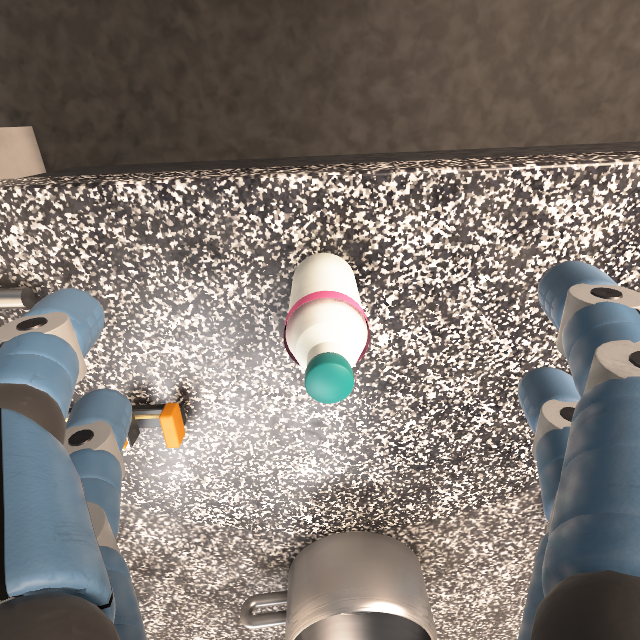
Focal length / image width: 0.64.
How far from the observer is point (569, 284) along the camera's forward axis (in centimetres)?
11.0

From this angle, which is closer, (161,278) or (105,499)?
(105,499)

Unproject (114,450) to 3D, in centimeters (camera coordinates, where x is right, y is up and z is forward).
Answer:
(-6.0, -3.8, 12.2)

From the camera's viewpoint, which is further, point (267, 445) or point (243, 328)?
point (267, 445)

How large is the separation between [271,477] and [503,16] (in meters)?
1.172

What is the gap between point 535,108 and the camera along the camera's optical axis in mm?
1102

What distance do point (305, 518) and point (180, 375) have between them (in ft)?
0.857

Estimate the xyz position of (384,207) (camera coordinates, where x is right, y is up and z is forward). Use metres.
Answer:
(0.058, 0.101, 0.374)

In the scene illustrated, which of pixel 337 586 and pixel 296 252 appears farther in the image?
pixel 337 586

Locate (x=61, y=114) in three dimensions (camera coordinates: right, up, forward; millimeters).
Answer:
(-679, 540, 1096)

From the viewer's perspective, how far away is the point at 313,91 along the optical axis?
1.079m

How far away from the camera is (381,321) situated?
42.4cm

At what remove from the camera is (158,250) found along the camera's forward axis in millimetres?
389

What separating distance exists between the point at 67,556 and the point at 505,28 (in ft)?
4.329

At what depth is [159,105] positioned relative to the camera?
1.089 m

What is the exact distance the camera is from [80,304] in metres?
0.118

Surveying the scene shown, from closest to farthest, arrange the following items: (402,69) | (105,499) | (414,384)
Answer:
(105,499) → (414,384) → (402,69)

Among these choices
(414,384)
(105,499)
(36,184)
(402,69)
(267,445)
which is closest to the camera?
(105,499)

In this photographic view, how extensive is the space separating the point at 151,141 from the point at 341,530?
1068 millimetres

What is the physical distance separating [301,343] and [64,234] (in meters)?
0.262

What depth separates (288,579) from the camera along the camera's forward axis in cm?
57.9

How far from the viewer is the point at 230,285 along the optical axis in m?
0.405

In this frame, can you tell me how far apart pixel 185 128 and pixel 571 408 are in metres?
1.210
